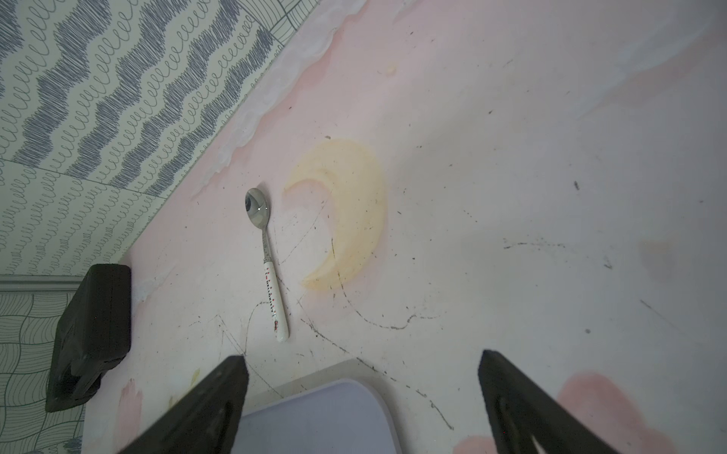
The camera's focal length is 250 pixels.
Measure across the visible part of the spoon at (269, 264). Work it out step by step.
True size ≈ 17.3 cm
Opposite edges: (252, 188), (287, 338)
Apparent size = √((287 - 252)² + (338 - 188)²) = 154 px
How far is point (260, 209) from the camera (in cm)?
31.5
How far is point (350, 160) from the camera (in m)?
0.260
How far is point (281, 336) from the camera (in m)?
0.252
